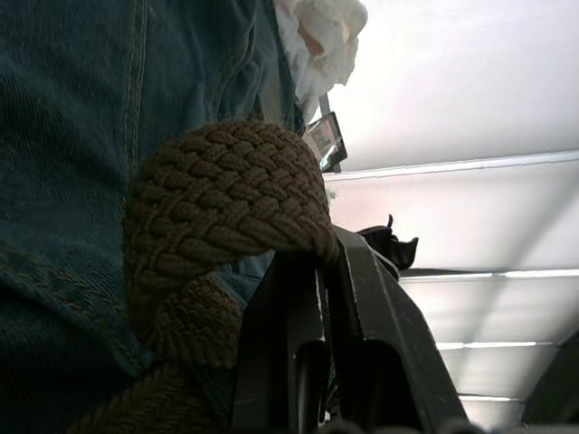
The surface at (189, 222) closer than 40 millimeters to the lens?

nope

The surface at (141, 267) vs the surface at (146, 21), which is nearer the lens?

the surface at (141, 267)

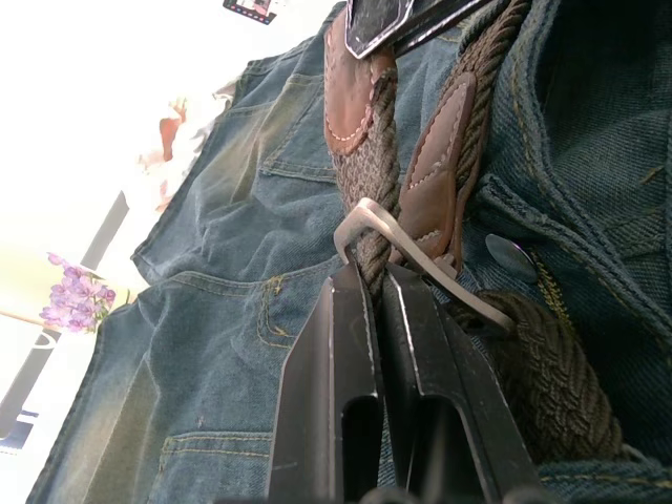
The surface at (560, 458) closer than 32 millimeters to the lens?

nope

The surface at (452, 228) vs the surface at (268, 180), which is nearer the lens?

the surface at (452, 228)

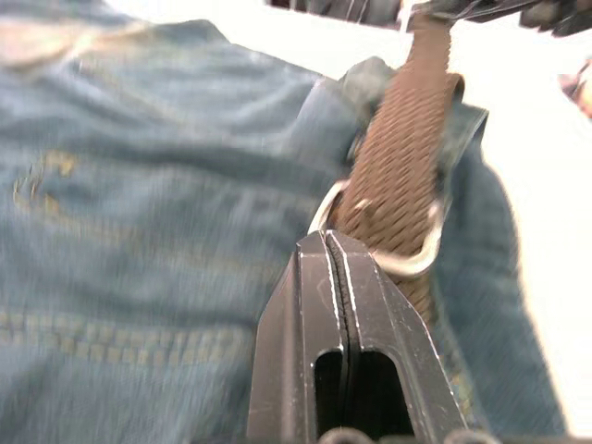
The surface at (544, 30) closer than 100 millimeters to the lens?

nope

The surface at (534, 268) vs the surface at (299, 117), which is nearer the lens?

the surface at (534, 268)

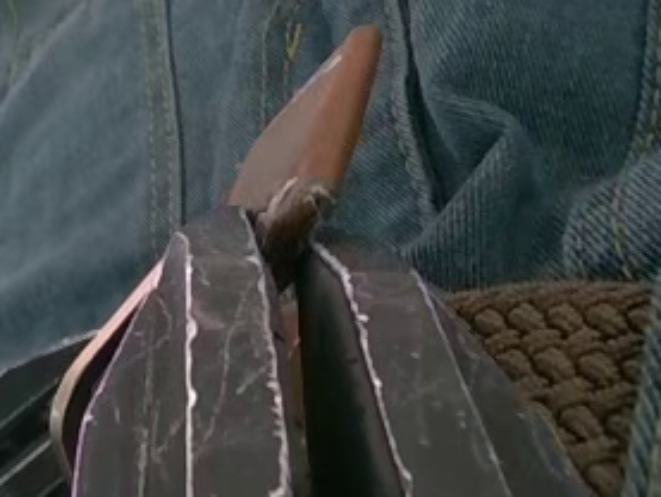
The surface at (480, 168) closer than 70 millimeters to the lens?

nope

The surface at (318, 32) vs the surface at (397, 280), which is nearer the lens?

the surface at (397, 280)

